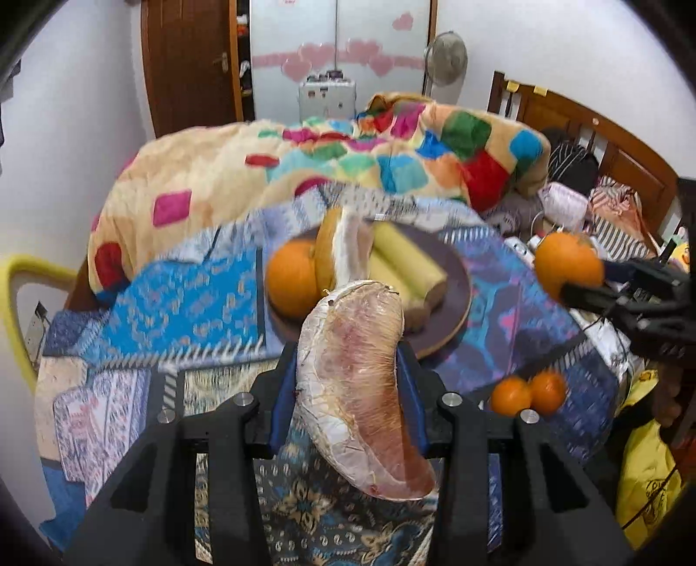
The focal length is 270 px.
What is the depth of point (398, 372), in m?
0.104
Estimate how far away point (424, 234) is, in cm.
29.6
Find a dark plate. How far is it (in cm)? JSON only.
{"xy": [457, 279], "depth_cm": 24.6}
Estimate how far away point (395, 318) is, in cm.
12.0
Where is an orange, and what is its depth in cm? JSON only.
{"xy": [292, 279], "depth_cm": 19.5}
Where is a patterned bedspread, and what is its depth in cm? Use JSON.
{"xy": [196, 301], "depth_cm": 24.6}
